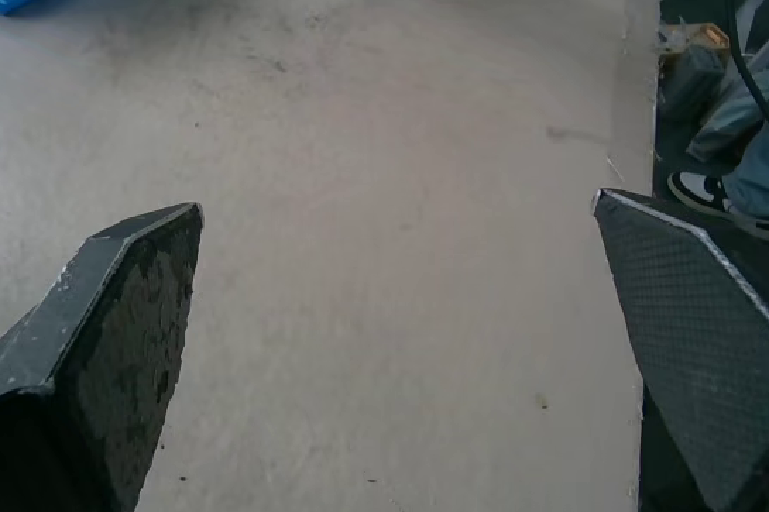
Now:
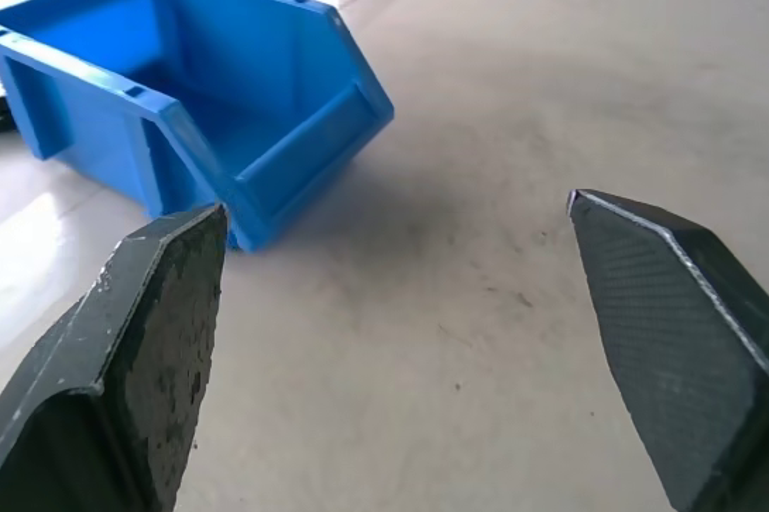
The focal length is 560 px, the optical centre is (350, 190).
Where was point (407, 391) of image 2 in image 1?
[148, 126]
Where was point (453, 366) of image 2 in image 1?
[198, 110]
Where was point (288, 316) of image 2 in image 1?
[50, 68]
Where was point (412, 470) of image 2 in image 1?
[137, 180]
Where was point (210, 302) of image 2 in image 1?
on the gripper
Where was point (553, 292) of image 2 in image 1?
[309, 62]
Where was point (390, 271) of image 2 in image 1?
[160, 39]
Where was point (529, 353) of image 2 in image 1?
[270, 104]
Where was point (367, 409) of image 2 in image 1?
[107, 137]
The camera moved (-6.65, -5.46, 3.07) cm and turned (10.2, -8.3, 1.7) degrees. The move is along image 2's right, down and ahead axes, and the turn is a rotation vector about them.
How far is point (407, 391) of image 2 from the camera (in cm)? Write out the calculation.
In image 1: (148, 126)
Lens distortion: small
Corrected for the turn = (148, 126) rotated by (-10.2, 8.3, -1.7) degrees = (236, 231)
Parallax in x = 236 − 407 = -171 px
Pixels from centre = 236 − 350 = -114 px
Depth = (focal length × move right − pixels from centre × move ahead) / parallax = (560 × (-6.65) − (-114) × 3.07) / (-171) = (-3724 − (-349.98)) / (-171) = -3374.02 / (-171) = 19.7 cm
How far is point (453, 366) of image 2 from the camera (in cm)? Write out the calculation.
In image 1: (198, 110)
Lens distortion: small
Corrected for the turn = (198, 110) rotated by (-10.2, 8.3, -1.7) degrees = (283, 214)
Parallax in x = 283 − 453 = -170 px
Pixels from centre = 283 − 350 = -67 px
Depth = (focal length × move right − pixels from centre × move ahead) / parallax = (560 × (-6.65) − (-67) × 3.07) / (-170) = (-3724 − (-205.69)) / (-170) = -3518.31 / (-170) = 20.7 cm
